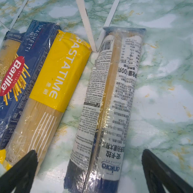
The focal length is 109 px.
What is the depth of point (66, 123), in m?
0.206
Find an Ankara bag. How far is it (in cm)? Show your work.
Pixel: (109, 100)
Opposite edges: (83, 105), (130, 115)
Size in pixels = √((130 - 83)² + (115 - 105)²) = 48 px
True size ≈ 7.2 cm
Depth = focal length × true size / size in pixels = 109 × 7.2 / 48 = 16.4 cm
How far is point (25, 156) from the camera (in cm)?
8.5
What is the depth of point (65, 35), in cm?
22.4
